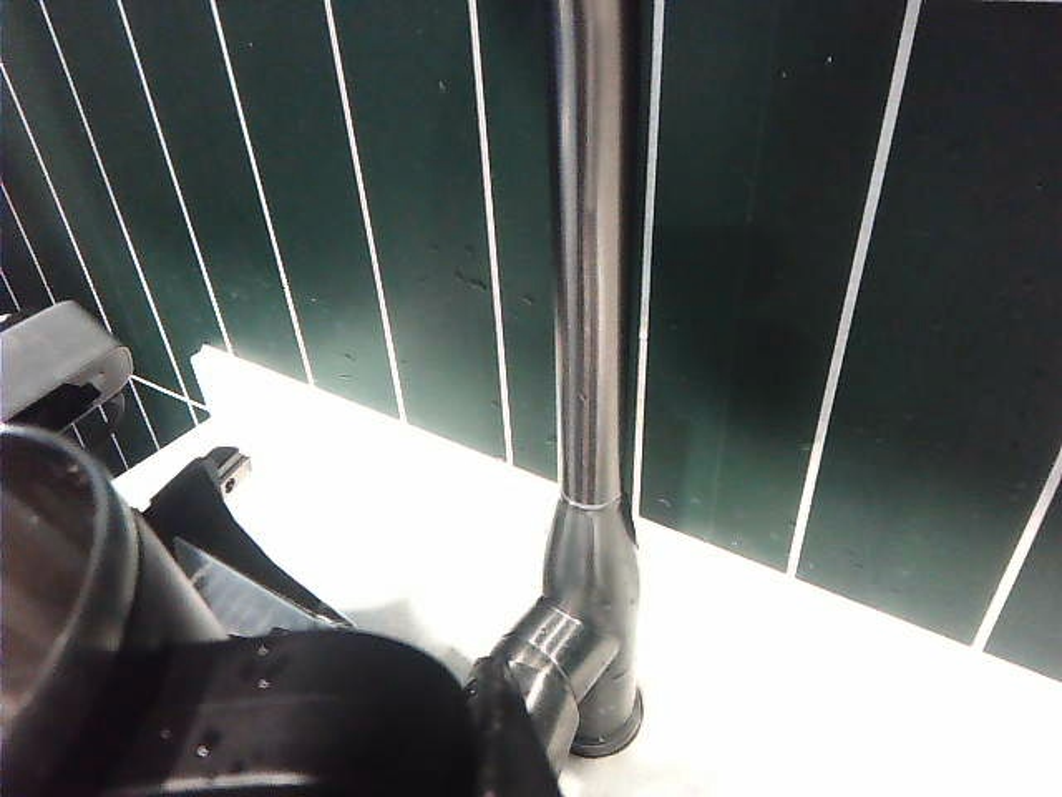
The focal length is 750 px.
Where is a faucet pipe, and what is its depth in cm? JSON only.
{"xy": [593, 249], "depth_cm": 20.9}
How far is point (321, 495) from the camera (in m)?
0.49
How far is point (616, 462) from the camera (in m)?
0.26
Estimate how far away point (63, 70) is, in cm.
45.7
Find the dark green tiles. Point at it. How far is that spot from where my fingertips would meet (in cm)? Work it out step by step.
Where the fingertips would meet: pixel (470, 690), depth ≈ 9.6 cm
Dark green tiles: pixel (747, 249), depth ≈ 27.7 cm
Forward = object depth - fingertip depth = 27.7 - 9.6 = 18.1 cm
Right of the fingertips ≈ 8.5 cm
Down from the fingertips ≈ -9.1 cm
Total distance = sqrt(forward^2 + right^2 + down^2) = sqrt(18.1^2 + 8.5^2 + (-9.1)^2) = 22.0 cm
